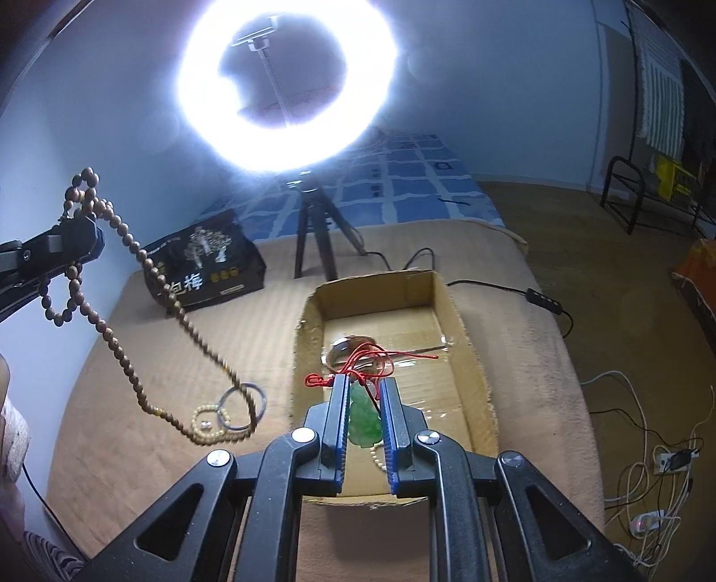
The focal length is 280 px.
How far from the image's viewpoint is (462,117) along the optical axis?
120.5cm

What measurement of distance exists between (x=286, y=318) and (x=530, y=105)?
1752 mm

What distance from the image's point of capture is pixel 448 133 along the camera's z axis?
4.259 ft

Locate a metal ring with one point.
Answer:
(244, 405)

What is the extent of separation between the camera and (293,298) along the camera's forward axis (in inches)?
17.56

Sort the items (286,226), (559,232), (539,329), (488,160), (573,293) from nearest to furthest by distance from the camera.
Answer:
(539,329), (286,226), (573,293), (559,232), (488,160)

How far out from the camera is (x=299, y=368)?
283mm

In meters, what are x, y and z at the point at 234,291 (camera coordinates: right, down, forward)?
(-0.229, -0.035, 0.463)

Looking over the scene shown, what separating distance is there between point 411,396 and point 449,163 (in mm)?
885

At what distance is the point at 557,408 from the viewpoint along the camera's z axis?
0.25m

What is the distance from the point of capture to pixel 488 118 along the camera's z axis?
1.17 metres

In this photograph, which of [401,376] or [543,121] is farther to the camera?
[543,121]

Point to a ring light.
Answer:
(287, 85)

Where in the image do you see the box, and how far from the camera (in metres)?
(466, 340), 0.268 metres

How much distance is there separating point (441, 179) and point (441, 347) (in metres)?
0.63

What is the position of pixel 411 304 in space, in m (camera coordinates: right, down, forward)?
(0.071, -0.009, 0.380)

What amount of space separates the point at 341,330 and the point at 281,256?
0.837 feet

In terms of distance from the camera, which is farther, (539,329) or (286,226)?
(286,226)

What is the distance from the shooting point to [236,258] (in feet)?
1.42

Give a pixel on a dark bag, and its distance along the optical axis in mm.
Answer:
(206, 264), 432 mm

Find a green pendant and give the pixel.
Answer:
(365, 421)

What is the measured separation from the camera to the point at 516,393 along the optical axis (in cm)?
27.4
